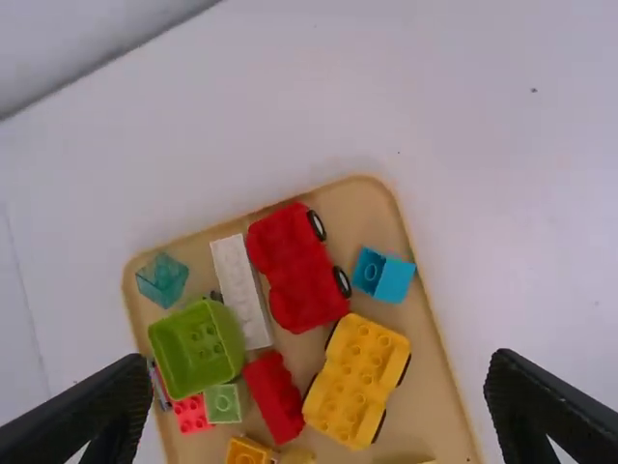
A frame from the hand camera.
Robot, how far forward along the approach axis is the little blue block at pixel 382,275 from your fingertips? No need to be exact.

Around 0.16 meters.

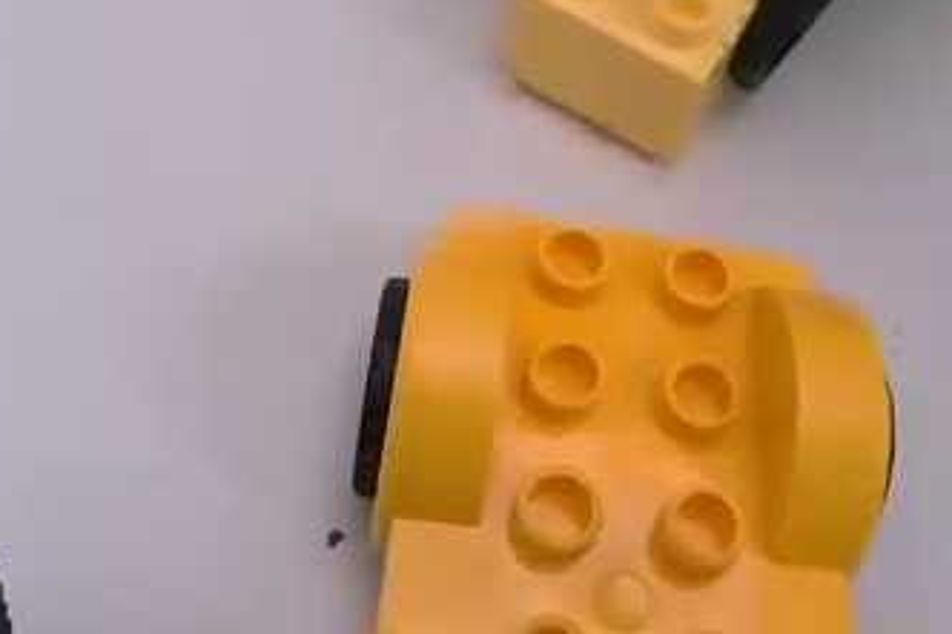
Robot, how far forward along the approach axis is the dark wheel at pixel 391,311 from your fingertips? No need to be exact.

Around 0.04 meters.

